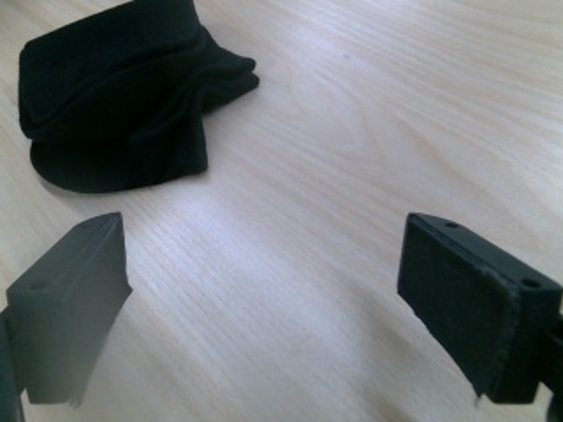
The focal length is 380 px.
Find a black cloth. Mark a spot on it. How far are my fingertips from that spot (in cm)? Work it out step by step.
Where the fingertips would meet: at (260, 233), depth ≈ 11.2 cm
Black cloth: at (125, 74), depth ≈ 13.0 cm
Ahead = object depth - fingertip depth = 13.0 - 11.2 = 1.8 cm
Right of the fingertips ≈ -4.4 cm
Down from the fingertips ≈ -5.3 cm
Straight-line distance = sqrt(ahead^2 + right^2 + down^2) = sqrt(1.8^2 + (-4.4)^2 + (-5.3)^2) = 7.1 cm
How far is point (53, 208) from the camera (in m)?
0.15
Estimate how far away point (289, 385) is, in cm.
10.8
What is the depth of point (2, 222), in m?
0.15
